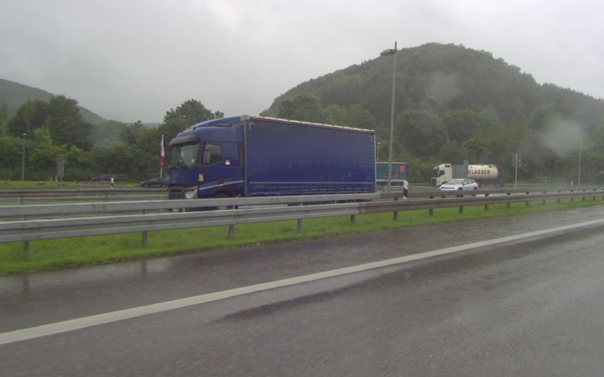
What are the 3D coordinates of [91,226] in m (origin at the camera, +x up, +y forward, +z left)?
(-0.63, 7.50, 3.63)

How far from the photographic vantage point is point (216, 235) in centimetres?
953

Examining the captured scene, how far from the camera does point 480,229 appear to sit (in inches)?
475

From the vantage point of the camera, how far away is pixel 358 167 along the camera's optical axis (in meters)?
21.9

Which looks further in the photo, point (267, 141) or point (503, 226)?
point (267, 141)

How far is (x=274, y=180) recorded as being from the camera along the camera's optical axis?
60.3ft

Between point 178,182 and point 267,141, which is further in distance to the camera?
point 267,141

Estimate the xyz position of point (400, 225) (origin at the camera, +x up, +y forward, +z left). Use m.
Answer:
(-1.01, 12.64, -2.79)

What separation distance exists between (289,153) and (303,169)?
1076mm

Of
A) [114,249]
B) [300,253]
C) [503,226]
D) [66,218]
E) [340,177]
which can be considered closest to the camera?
[66,218]

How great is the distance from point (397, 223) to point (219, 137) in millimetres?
7685

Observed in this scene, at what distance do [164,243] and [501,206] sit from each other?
15.0m

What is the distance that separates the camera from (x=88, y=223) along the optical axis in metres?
7.44

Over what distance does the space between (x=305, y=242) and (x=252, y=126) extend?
845cm

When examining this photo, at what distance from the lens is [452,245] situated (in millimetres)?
9457

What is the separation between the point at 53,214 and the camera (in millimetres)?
7149

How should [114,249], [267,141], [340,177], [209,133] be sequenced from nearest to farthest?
[114,249] < [209,133] < [267,141] < [340,177]

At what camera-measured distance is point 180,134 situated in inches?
684

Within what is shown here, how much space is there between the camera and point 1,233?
6640 mm

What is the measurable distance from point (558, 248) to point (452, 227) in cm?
341

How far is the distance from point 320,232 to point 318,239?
0.16m

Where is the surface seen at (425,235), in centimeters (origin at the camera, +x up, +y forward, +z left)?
(-109, 1087, -302)
